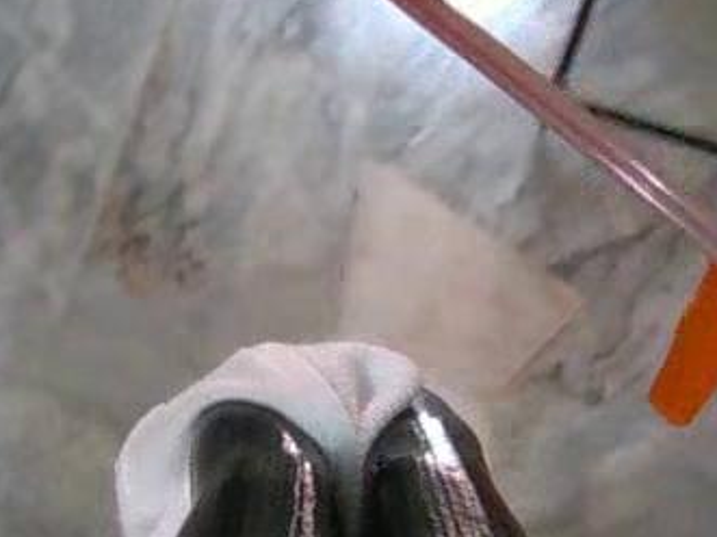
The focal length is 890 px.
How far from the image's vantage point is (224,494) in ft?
0.230

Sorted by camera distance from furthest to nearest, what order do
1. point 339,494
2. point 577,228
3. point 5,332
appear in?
point 577,228
point 5,332
point 339,494

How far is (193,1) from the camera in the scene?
130.3 centimetres

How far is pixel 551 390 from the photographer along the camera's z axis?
94.4 cm

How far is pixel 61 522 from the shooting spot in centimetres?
77.1

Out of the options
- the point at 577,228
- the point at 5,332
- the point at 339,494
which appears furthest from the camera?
the point at 577,228

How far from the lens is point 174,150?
109.5cm

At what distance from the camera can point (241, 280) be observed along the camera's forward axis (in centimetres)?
97.6

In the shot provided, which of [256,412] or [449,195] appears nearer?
[256,412]

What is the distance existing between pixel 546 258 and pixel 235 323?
382 millimetres

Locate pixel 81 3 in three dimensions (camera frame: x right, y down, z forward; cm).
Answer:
(-39.5, -37.6, 126.5)

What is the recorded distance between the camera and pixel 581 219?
3.671ft

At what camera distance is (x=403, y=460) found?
77mm

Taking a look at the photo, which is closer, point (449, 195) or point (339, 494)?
point (339, 494)

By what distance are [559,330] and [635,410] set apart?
0.390 ft

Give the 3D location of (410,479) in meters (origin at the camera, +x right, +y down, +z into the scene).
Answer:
(0.004, 0.018, 0.074)

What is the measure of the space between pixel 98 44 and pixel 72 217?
0.322 m

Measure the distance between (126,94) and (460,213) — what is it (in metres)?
0.456

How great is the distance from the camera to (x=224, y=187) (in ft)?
3.494

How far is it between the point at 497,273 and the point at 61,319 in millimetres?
492

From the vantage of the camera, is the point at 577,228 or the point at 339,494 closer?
the point at 339,494

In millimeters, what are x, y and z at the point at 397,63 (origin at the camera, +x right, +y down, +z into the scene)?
(52, -281, 1269)

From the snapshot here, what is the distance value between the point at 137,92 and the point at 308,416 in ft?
3.729
